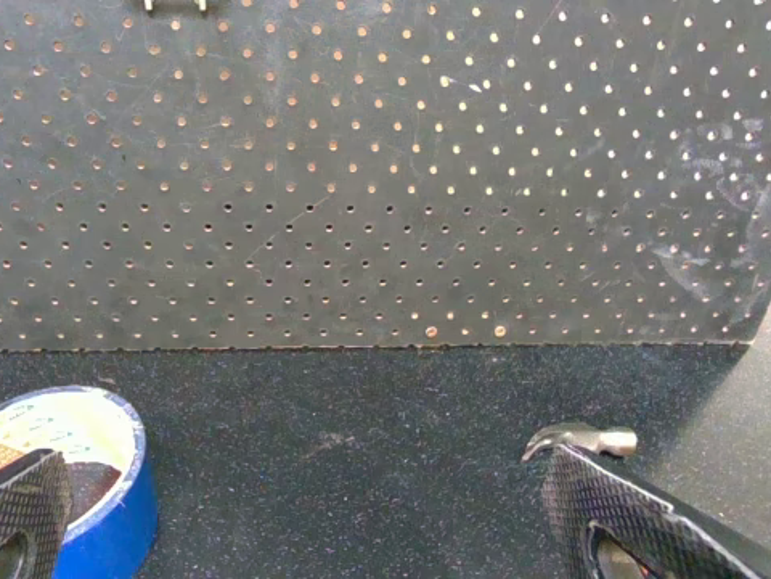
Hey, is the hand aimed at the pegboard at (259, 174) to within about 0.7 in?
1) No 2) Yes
1
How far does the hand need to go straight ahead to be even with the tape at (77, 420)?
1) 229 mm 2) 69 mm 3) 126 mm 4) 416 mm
3
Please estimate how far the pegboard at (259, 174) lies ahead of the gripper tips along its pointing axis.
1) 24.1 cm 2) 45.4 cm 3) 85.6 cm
1
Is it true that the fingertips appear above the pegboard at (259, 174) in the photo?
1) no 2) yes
1
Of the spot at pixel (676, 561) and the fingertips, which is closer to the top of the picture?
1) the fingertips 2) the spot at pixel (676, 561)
1
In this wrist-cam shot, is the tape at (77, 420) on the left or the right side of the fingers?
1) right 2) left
2
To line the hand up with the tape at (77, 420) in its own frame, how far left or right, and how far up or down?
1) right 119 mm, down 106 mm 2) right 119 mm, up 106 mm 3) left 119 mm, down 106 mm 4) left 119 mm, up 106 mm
3
